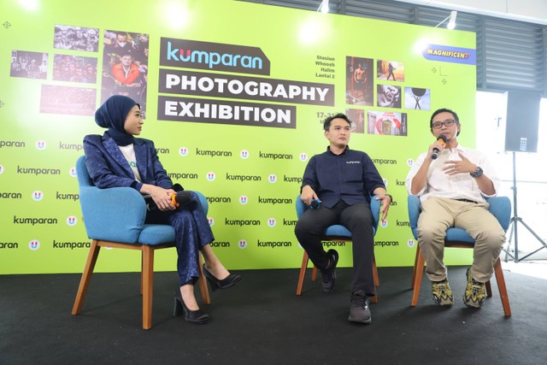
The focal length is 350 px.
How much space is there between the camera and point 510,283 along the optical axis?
2852mm

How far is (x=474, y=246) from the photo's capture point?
2.09m

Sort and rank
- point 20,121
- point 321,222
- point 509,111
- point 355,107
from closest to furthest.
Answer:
point 321,222 → point 20,121 → point 355,107 → point 509,111

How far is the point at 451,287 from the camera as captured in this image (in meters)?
2.63

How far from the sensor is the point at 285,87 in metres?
3.33

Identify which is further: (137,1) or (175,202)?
(137,1)

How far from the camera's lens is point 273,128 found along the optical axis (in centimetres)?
328

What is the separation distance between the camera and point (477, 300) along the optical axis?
81.6 inches

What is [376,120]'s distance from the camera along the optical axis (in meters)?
3.49

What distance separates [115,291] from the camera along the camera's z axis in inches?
92.5

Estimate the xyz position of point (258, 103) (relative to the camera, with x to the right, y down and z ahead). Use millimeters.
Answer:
(-140, -745, 3262)

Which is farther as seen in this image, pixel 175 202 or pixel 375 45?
pixel 375 45

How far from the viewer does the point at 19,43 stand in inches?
113

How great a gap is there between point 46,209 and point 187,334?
1982 mm

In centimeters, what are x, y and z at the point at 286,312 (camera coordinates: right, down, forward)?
(7, 73, 197)

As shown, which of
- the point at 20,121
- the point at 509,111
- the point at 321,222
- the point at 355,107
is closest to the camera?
the point at 321,222

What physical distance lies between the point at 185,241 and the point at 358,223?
102 centimetres

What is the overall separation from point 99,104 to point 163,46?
29.9 inches

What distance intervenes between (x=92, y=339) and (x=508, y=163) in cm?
496

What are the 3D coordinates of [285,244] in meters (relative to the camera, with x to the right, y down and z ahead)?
(0.12, 0.58, 3.24)

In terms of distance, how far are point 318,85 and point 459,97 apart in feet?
5.09

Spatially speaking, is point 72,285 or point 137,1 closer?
point 72,285

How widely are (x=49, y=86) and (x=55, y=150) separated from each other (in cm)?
54
